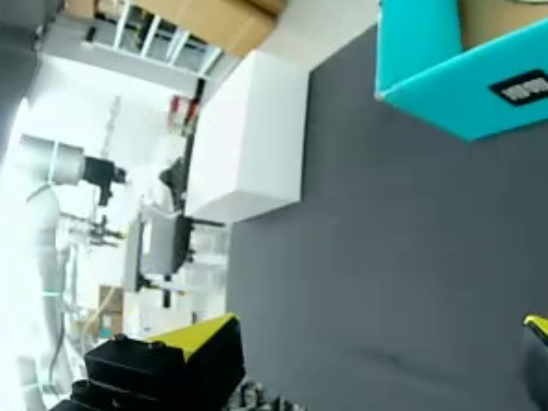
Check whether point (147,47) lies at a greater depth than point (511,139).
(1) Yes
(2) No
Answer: 1
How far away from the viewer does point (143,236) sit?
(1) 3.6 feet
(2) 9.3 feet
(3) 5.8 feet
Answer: 2
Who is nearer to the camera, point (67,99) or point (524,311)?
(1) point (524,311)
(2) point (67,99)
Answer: 1
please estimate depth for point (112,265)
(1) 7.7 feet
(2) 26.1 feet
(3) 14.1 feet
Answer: 3
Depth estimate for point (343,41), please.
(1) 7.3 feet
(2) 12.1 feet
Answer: 1
